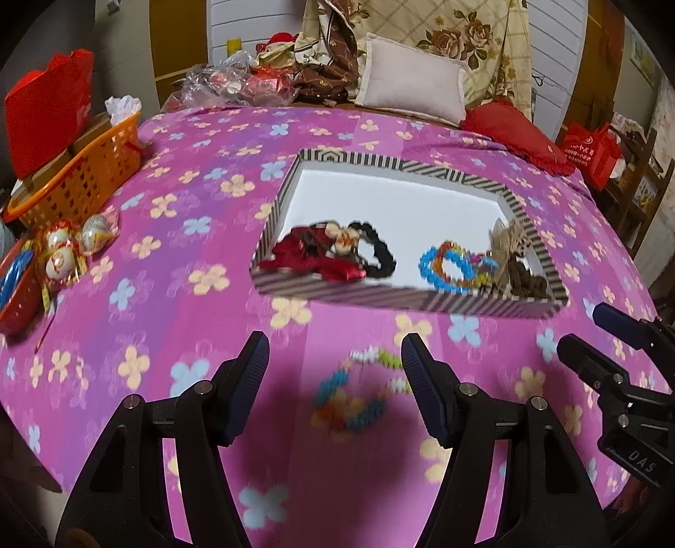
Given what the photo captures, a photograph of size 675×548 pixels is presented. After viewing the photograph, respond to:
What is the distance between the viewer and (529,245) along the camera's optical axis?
272 mm

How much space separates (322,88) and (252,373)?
2.890ft

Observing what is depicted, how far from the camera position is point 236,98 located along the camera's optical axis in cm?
66.1

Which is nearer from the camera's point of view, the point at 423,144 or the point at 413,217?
the point at 413,217

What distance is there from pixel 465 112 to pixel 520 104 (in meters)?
0.298

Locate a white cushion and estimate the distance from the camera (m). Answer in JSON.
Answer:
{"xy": [414, 84], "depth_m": 0.693}

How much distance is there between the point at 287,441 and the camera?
0.152 metres

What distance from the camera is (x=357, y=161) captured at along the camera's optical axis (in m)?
0.343

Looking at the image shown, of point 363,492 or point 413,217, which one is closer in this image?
point 363,492

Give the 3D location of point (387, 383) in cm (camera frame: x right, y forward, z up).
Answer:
(4.1, 18.4, -8.2)

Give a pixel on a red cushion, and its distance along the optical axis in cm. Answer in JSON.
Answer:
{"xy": [518, 134], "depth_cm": 56.9}

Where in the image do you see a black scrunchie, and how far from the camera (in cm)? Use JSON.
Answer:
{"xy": [384, 254], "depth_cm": 25.2}

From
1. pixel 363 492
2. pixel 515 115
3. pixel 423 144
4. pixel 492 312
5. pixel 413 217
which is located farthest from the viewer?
pixel 515 115

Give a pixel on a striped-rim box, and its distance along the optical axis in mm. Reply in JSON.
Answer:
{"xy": [324, 292], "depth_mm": 211}

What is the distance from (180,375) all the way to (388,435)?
16.7 centimetres

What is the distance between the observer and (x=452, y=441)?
6.1cm

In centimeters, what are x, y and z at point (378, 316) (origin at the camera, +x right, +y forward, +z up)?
(3.9, 22.1, -3.5)

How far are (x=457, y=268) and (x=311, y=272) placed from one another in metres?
0.165

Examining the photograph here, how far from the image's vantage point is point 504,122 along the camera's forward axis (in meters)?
0.601

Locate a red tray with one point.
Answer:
[20, 292]

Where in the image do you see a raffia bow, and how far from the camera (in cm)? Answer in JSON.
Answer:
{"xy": [501, 246], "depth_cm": 25.8}

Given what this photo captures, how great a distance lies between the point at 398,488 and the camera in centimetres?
13.2

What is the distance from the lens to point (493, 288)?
22.6cm
